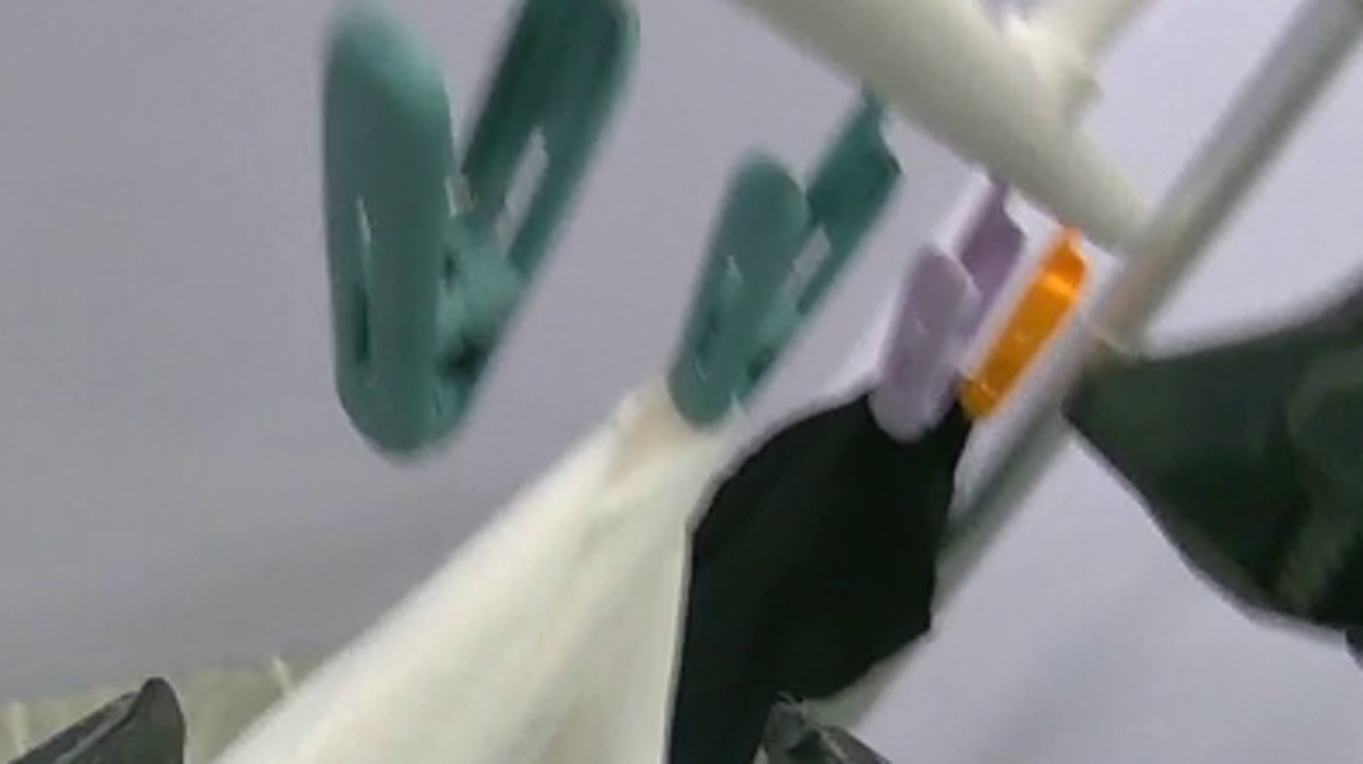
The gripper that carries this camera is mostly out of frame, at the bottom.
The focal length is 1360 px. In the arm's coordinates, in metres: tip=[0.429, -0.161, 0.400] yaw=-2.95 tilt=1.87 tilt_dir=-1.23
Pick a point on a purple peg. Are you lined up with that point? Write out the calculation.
Purple peg: pixel (935, 330)
Where the gripper would land if lowered vertically: below the image
Offset right in the image ≈ 0.112 m
Offset up in the image ≈ 0.210 m
Image right, in the arm's axes = (cos(yaw), sin(yaw)) = (cos(-2.95), sin(-2.95)) = (-0.982, -0.190)
Image up, in the arm's axes = (-sin(yaw), cos(yaw)) = (0.190, -0.982)
Move = offset right × image right + offset up × image up = 0.112 × (-0.982, -0.190) + 0.210 × (0.190, -0.982) = (-0.070, -0.227) m
Goal = tip + move = (0.429, -0.161) + (-0.070, -0.227) = (0.359, -0.388) m
Distance to move = √((-0.070)² + (-0.227)²) = 0.238 m
Lined up (within 0.02 m)? 0.238 ≥ 0.02, so no
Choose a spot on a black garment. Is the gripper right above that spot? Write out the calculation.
Black garment: pixel (804, 599)
Where the gripper would land if lowered vertically: below the image
Offset right in the image ≈ 0.131 m
Offset up in the image ≈ 0.223 m
Image right, in the arm's axes = (cos(yaw), sin(yaw)) = (cos(-2.95), sin(-2.95)) = (-0.982, -0.190)
Image up, in the arm's axes = (-sin(yaw), cos(yaw)) = (0.190, -0.982)
Move = offset right × image right + offset up × image up = 0.131 × (-0.982, -0.190) + 0.223 × (0.190, -0.982) = (-0.086, -0.244) m
Goal = tip + move = (0.429, -0.161) + (-0.086, -0.244) = (0.343, -0.405) m
Distance to move = √((-0.086)² + (-0.244)²) = 0.259 m
Lined up (within 0.02 m)? 0.259 ≥ 0.02, so no
